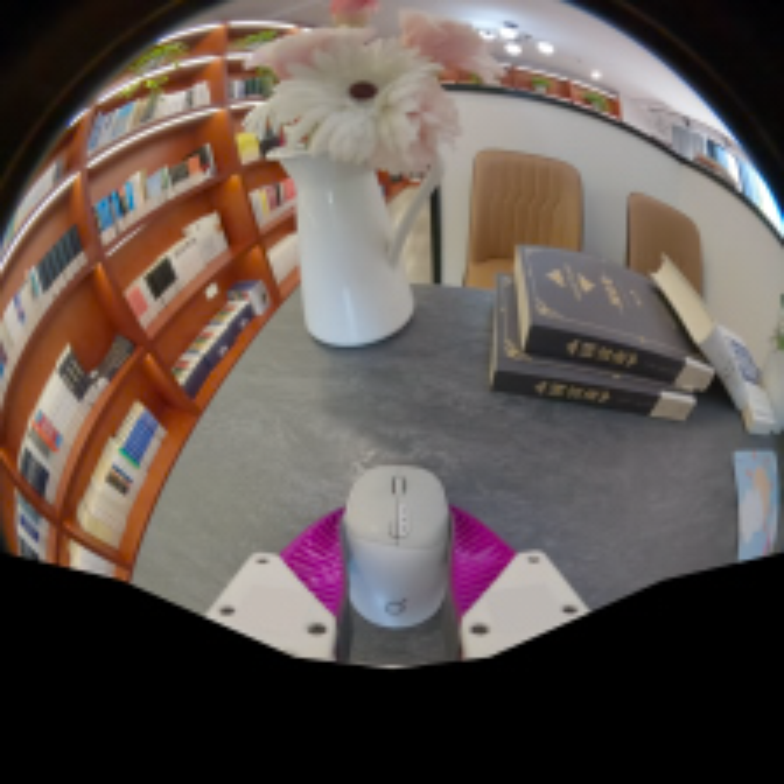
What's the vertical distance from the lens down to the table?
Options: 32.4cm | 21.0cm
21.0cm
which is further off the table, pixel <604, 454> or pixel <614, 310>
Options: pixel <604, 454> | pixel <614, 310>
pixel <614, 310>
